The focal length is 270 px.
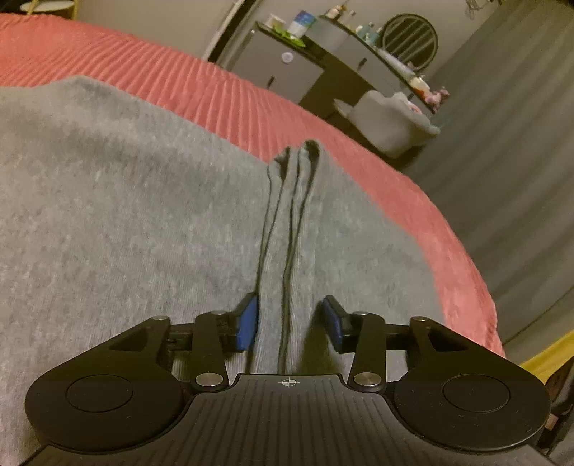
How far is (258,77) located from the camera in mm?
1158

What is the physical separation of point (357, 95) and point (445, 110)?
24.80 inches

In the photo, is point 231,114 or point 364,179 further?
point 364,179

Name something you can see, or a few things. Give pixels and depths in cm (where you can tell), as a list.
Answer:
- round mirror (410, 40)
- dark dresser (323, 68): 116.5 cm
- grey pants (125, 222)
- pink ribbed bedspread (229, 96): 34.7 cm

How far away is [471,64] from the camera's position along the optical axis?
1.23 m

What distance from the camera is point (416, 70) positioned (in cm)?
149.6

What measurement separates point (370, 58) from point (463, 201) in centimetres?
91.0

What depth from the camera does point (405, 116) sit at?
116.7 centimetres

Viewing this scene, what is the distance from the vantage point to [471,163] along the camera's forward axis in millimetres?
1202

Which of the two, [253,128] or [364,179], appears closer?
[253,128]

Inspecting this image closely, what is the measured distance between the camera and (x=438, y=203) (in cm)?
133.6

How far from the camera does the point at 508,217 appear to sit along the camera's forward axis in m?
0.98

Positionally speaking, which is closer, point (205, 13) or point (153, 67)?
point (153, 67)

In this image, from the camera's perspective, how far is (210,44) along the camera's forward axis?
3.597 ft

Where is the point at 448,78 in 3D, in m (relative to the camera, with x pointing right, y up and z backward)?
(1.119, 1.082, -1.398)

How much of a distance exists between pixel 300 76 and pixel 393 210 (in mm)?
1054

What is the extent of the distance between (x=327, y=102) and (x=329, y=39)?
1.248 ft

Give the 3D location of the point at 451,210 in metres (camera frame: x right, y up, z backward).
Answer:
(0.882, 0.122, -1.261)
